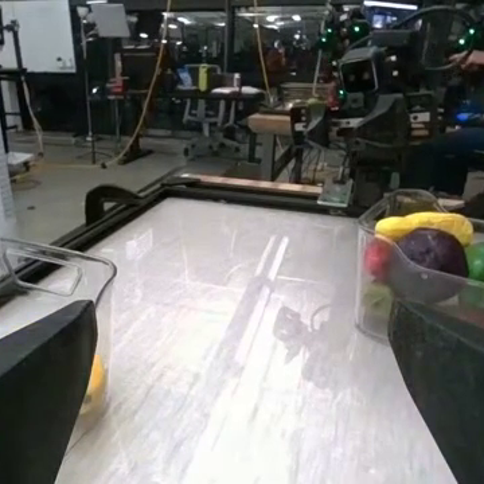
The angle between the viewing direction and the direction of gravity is 67 deg.
